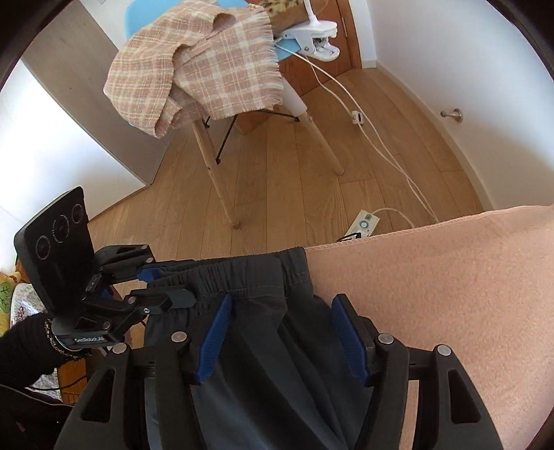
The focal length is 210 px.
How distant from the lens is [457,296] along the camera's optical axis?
105 millimetres

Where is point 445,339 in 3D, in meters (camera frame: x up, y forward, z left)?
(-0.066, 0.096, -0.109)

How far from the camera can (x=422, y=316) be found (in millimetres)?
109

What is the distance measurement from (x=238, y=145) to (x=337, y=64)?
28.70 inches

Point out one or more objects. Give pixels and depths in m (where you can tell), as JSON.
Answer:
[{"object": "clip lamp", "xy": [311, 38]}, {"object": "pink plaid blanket", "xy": [204, 66], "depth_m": 0.206}, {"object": "peach cover", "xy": [449, 276], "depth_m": 0.113}, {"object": "waistband", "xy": [242, 273]}]

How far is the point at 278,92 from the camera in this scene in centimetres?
26.4

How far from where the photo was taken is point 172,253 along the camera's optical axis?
0.716m

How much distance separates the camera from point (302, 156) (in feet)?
2.297

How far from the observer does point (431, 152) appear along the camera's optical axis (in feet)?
1.834

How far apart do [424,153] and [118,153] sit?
1314 millimetres

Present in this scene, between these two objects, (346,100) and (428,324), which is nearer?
(428,324)

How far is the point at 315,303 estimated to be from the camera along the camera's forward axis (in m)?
0.133

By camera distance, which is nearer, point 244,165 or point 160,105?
point 160,105

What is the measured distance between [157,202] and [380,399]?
104.7 centimetres

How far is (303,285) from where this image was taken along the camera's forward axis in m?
0.141

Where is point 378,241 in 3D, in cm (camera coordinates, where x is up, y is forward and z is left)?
(-0.3, 14.4, -7.3)

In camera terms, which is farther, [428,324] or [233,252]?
[233,252]
